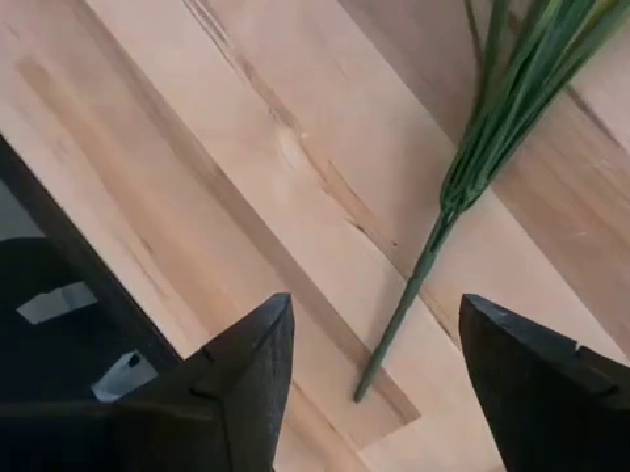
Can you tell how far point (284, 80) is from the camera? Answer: Roughly 18.0 cm
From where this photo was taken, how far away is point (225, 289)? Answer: Roughly 21.8 cm
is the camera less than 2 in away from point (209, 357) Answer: No
